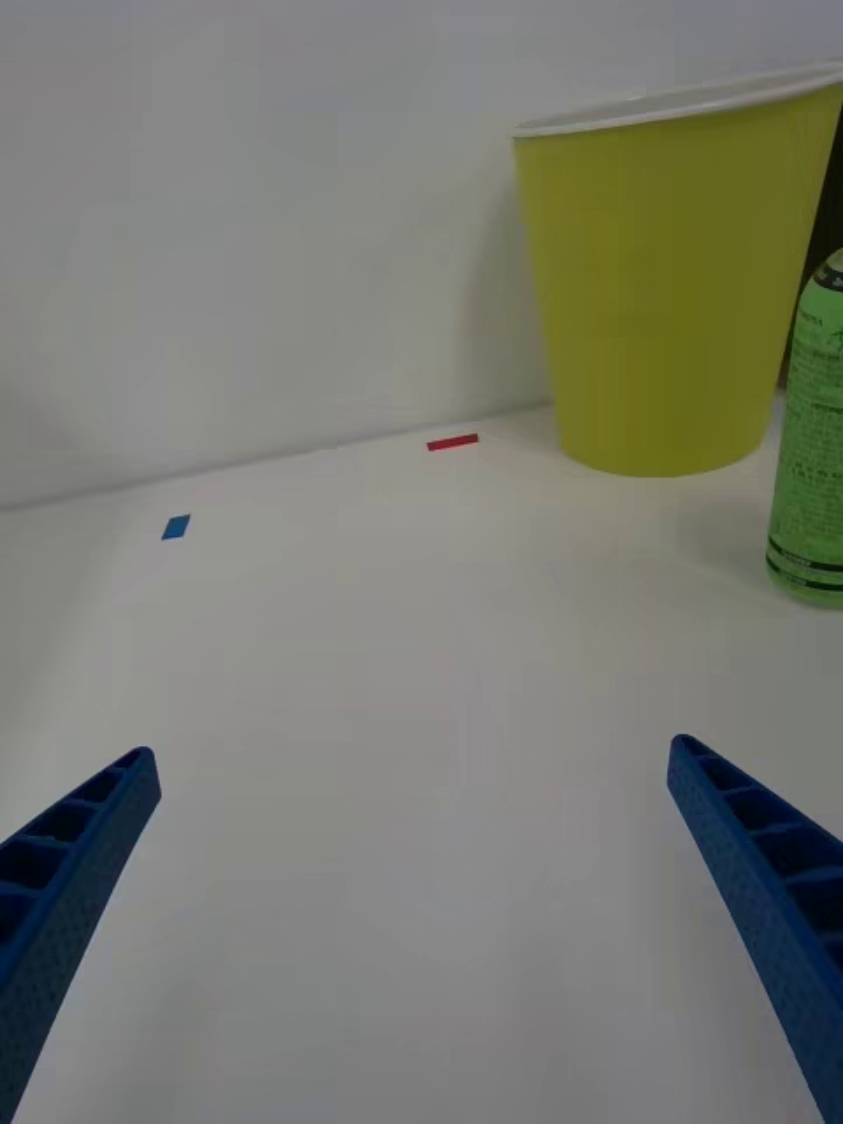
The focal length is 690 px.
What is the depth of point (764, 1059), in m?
0.19
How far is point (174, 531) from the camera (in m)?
0.56
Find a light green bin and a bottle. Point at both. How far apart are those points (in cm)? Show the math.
Light green bin: at (668, 281), depth ≈ 41.3 cm
Bottle: at (810, 439), depth ≈ 32.1 cm
Gap in the image plane ≈ 11.7 cm
Depth gap = 41.3 - 32.1 = 9.2 cm
Total distance = sqrt(gap in the image plane^2 + depth gap^2) = sqrt(11.7^2 + 9.2^2) = 14.9 cm
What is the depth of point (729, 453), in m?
0.49
